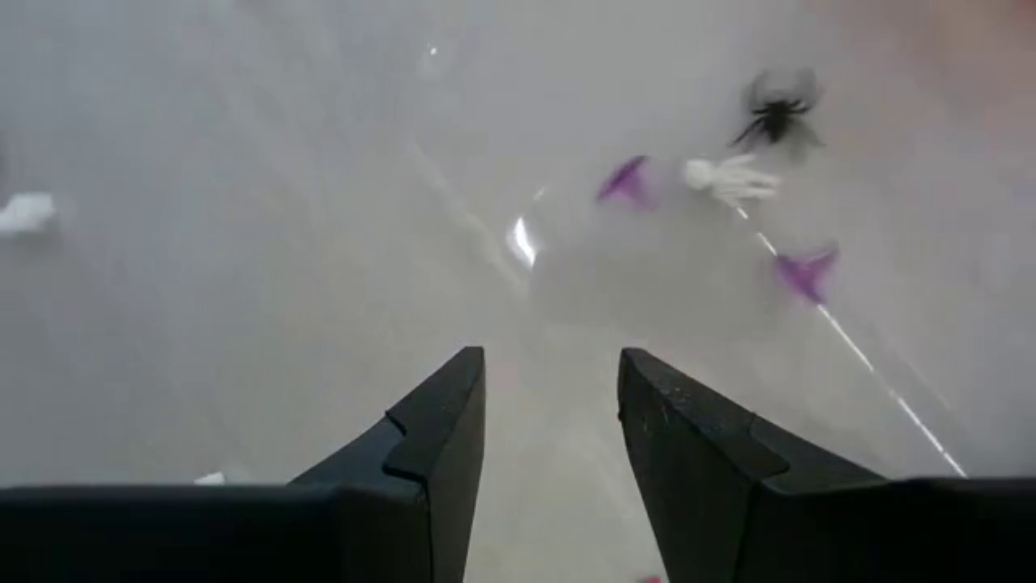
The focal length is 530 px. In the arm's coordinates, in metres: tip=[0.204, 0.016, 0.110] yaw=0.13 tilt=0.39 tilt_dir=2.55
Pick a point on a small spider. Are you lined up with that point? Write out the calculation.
Small spider: at (779, 107)
Going straight down, the gripper lands at: (623, 306)
Error right in the image ≈ 0.057 m
Error up in the image ≈ 0.078 m
Image right, in the arm's axes = (cos(yaw), sin(yaw)) = (cos(0.13), sin(0.13)) = (0.992, 0.130)
Image up, in the arm's axes = (-sin(yaw), cos(yaw)) = (-0.130, 0.992)
Move = error right * image right + error up * image up = 0.057 * (0.992, 0.130) + 0.078 * (-0.130, 0.992) = (0.046, 0.085) m
New position = tip + move = (0.204, 0.016) + (0.046, 0.085) = (0.250, 0.101) m
Distance to move = sqrt(0.046^2 + 0.085^2) = 0.097 m
Lined up (within 0.02 m)? 0.097 >= 0.02, so no
